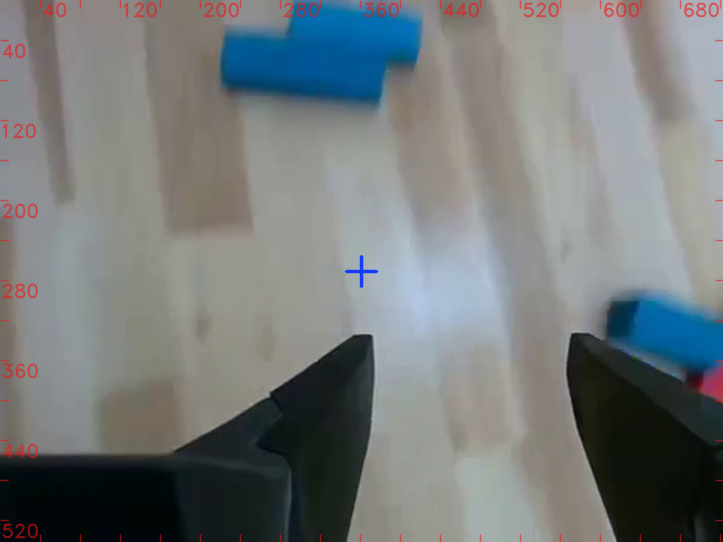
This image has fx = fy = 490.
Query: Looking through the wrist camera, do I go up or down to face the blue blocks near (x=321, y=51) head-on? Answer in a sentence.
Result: Going by the hand-eye camera, the hand must shift toward the blue blocks near (x=321, y=51) up.
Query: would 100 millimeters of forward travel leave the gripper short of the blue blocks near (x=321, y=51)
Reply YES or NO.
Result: YES.
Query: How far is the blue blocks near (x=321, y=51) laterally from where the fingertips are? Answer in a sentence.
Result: The off-center distance of the blue blocks near (x=321, y=51) from the gripper centerline is 69 millimeters to the left.
